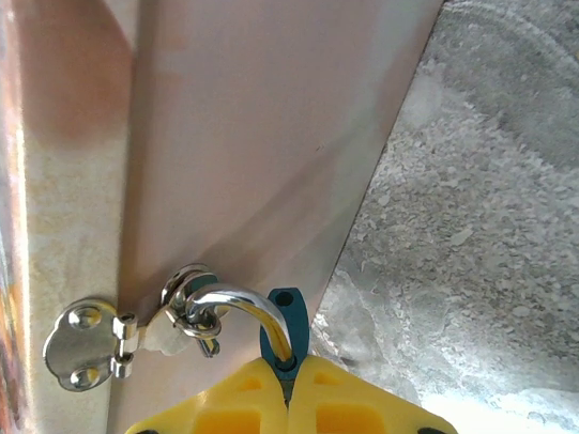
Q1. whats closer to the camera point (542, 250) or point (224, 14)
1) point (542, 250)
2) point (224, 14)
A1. 2

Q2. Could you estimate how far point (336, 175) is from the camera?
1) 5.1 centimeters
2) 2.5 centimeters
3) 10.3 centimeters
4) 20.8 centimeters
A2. 3

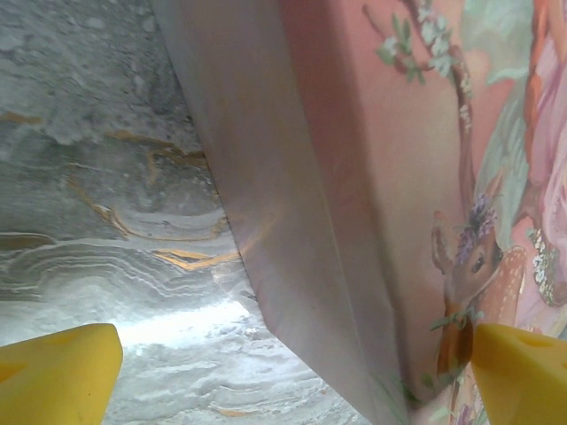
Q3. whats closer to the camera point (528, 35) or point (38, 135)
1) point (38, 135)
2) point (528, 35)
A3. 2

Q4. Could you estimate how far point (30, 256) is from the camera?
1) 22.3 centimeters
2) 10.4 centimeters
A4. 2

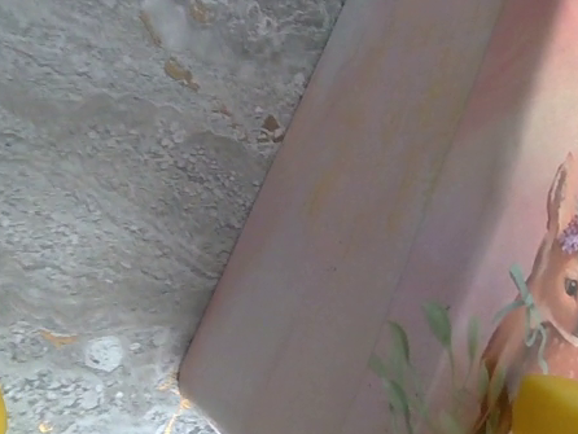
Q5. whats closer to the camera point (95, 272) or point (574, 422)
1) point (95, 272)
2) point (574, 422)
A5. 2

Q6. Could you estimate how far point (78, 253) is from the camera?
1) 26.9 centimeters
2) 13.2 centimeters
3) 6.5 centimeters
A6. 2

